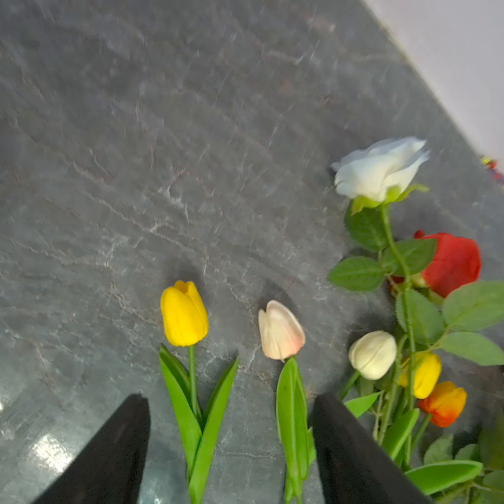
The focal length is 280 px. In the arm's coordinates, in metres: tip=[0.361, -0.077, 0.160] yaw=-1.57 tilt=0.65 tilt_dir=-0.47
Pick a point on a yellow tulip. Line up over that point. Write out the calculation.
Yellow tulip: pixel (182, 308)
Where the gripper would land: (173, 337)
Gap right in the image ≈ 0.006 m
Gap up in the image ≈ 0.020 m
Image right, in the arm's axes = (cos(yaw), sin(yaw)) = (cos(-1.57), sin(-1.57)) = (0.001, -1.000)
Image up, in the arm's axes = (-sin(yaw), cos(yaw)) = (1.000, 0.001)
Move = gap right * image right + gap up * image up = 0.006 * (0.001, -1.000) + 0.020 * (1.000, 0.001) = (0.020, -0.006) m
New position = tip + move = (0.361, -0.077) + (0.020, -0.006) = (0.381, -0.083) m
Distance to move = sqrt(0.020^2 + (-0.006)^2) = 0.021 m
Lined up already (within 0.02 m)? 0.021 >= 0.02, so no
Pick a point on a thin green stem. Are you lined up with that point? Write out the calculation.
Thin green stem: pixel (194, 394)
Where the gripper would land: (173, 337)
Gap right in the image ≈ 0.019 m
Gap up in the image ≈ -0.045 m
Image right, in the arm's axes = (cos(yaw), sin(yaw)) = (cos(-1.57), sin(-1.57)) = (0.001, -1.000)
Image up, in the arm's axes = (-sin(yaw), cos(yaw)) = (1.000, 0.001)
Move = gap right * image right + gap up * image up = 0.019 * (0.001, -1.000) + (-0.045) * (1.000, 0.001) = (-0.045, -0.019) m
New position = tip + move = (0.361, -0.077) + (-0.045, -0.019) = (0.316, -0.096) m
Distance to move = sqrt((-0.045)^2 + (-0.019)^2) = 0.049 m
Lined up (within 0.02 m)? 0.049 >= 0.02, so no
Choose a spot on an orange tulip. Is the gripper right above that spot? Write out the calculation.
Orange tulip: pixel (446, 401)
Where the gripper would land: (173, 337)
Gap right in the image ≈ 0.275 m
Gap up in the image ≈ -0.075 m
Image right, in the arm's axes = (cos(yaw), sin(yaw)) = (cos(-1.57), sin(-1.57)) = (0.001, -1.000)
Image up, in the arm's axes = (-sin(yaw), cos(yaw)) = (1.000, 0.001)
Move = gap right * image right + gap up * image up = 0.275 * (0.001, -1.000) + (-0.075) * (1.000, 0.001) = (-0.075, -0.275) m
New position = tip + move = (0.361, -0.077) + (-0.075, -0.275) = (0.286, -0.352) m
Distance to move = sqrt((-0.075)^2 + (-0.275)^2) = 0.285 m
Lined up (within 0.02 m)? 0.285 >= 0.02, so no
